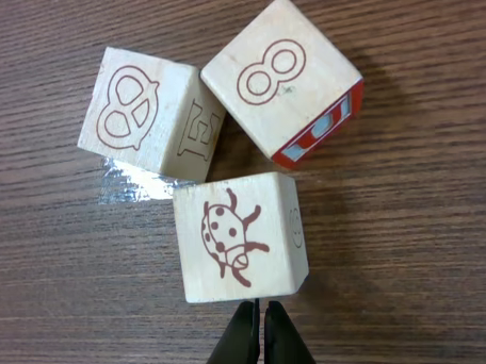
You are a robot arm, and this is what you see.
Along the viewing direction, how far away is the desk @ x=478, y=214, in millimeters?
Around 100 millimeters.

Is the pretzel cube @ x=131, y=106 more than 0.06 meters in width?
no

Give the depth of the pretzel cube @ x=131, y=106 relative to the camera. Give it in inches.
I'd say 3.7 inches.

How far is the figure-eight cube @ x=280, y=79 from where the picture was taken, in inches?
Estimated at 3.4 inches.

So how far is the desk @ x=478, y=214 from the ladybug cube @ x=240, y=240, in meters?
Approximately 0.070 meters.

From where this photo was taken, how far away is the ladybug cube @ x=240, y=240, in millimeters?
The depth is 85 millimeters.

